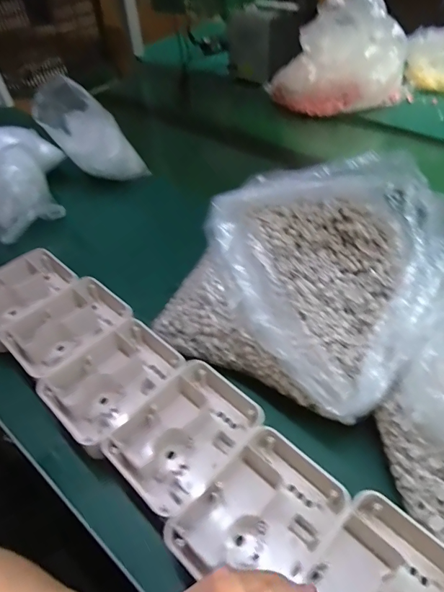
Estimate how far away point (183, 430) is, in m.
0.37
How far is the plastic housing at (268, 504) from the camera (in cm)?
34.0
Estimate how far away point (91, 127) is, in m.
0.62
